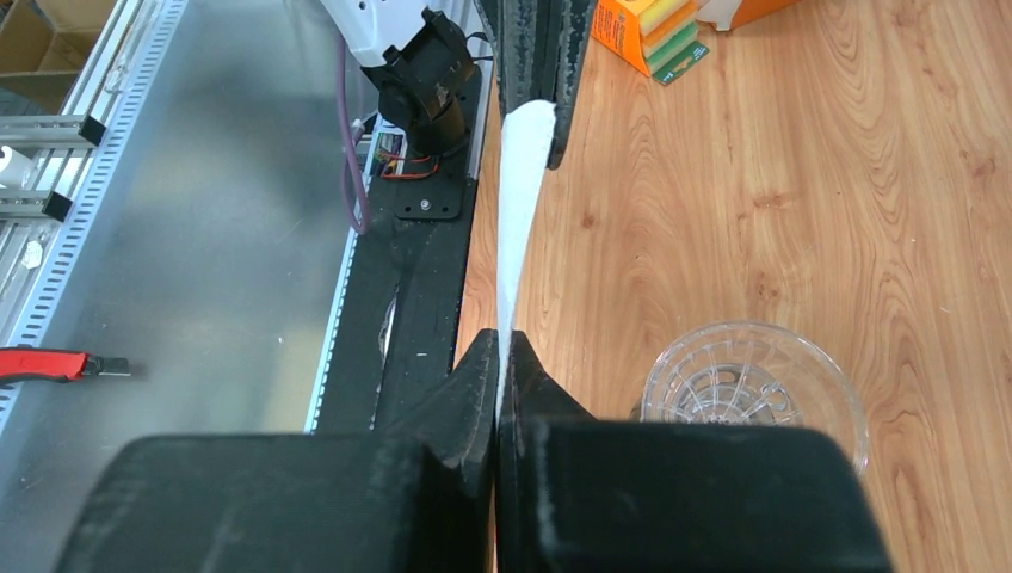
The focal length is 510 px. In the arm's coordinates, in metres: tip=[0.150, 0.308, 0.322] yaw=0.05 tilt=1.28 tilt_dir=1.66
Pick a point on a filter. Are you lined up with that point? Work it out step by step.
Filter: pixel (739, 373)
Going straight down, the gripper lands at: (542, 446)
Gap right in the picture: about 0.124 m
Gap up in the picture: about 0.026 m
Picture right, in the arm's axes = (cos(yaw), sin(yaw)) = (cos(0.05), sin(0.05)) = (0.999, 0.050)
Picture up, in the arm's axes = (-sin(yaw), cos(yaw)) = (-0.050, 0.999)
Move = gap right * picture right + gap up * picture up = 0.124 * (0.999, 0.050) + 0.026 * (-0.050, 0.999) = (0.123, 0.032) m
Target = tip + move = (0.150, 0.308) + (0.123, 0.032) = (0.273, 0.340) m
Length of the move = sqrt(0.123^2 + 0.032^2) = 0.127 m
Lined up (within 0.02 m)? 0.127 >= 0.02, so no
